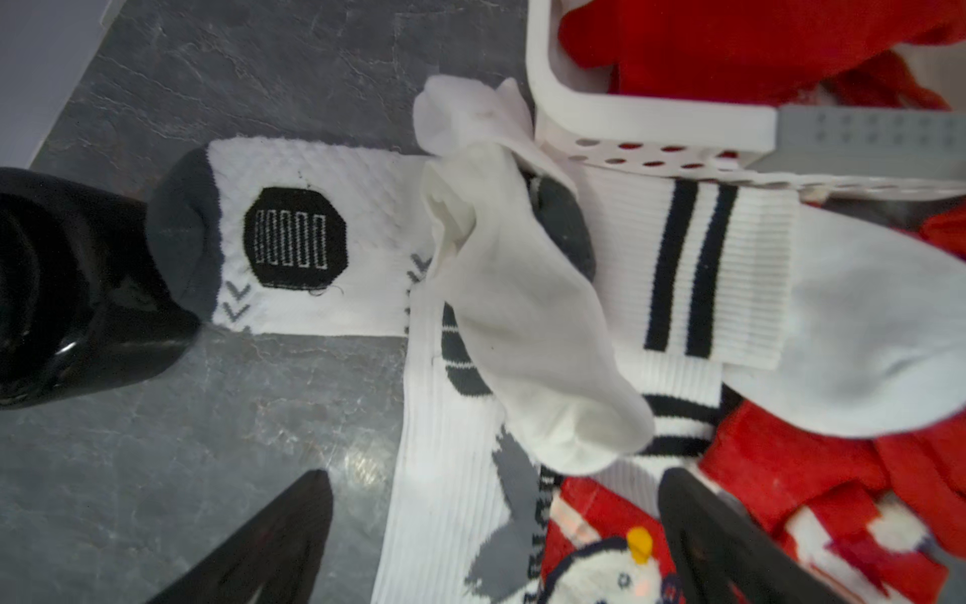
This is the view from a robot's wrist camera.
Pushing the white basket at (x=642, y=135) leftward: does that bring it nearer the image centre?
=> yes
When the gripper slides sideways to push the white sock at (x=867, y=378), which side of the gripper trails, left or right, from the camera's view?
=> left
